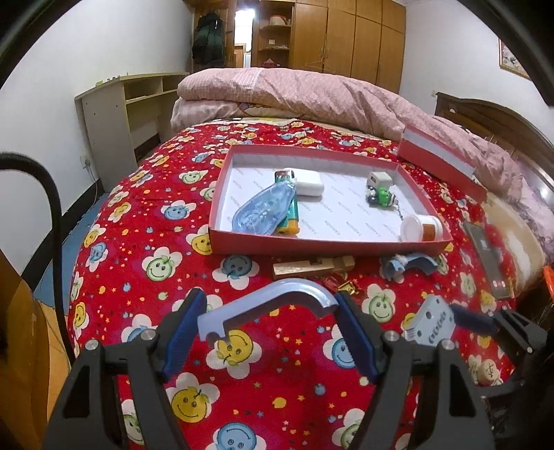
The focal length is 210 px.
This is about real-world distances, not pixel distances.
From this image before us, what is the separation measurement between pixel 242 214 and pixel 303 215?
0.07m

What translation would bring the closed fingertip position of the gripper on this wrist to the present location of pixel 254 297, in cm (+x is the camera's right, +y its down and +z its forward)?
(-0.7, -0.4, -2.5)

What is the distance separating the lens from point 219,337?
0.304 ft

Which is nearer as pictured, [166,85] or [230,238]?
[230,238]

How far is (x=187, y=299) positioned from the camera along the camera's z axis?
100 mm

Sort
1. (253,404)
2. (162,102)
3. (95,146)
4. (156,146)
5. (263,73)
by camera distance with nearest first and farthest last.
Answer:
(253,404)
(263,73)
(95,146)
(162,102)
(156,146)

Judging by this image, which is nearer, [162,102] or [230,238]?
[230,238]

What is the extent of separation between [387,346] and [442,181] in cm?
52.8

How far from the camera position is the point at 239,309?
0.10 meters

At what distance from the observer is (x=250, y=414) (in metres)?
0.11

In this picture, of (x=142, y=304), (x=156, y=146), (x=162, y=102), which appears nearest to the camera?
(x=142, y=304)

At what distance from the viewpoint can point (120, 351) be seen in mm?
61

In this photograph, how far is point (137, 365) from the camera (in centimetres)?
5.4

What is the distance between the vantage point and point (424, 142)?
0.46 metres

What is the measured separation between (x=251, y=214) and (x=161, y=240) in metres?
0.10

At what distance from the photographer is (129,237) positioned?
195 millimetres

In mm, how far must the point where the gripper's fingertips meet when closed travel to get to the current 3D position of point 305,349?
59

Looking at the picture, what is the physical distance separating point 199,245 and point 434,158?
0.53 metres

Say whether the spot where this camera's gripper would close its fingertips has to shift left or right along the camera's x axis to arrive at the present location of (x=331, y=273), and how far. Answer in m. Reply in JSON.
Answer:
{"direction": "right", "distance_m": 0.057}

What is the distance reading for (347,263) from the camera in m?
0.18

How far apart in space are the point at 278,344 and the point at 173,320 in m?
0.09

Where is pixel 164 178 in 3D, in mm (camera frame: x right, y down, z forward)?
(-146, -82, 266)

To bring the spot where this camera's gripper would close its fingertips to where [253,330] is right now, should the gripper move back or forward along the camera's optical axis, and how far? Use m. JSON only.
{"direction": "forward", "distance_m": 0.021}

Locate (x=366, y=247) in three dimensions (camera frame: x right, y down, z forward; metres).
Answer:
(0.090, 0.010, 0.179)

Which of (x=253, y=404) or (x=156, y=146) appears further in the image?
(x=156, y=146)

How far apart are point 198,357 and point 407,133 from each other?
0.72 meters

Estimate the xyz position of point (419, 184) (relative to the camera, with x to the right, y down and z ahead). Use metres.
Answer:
(0.303, -0.105, 0.337)
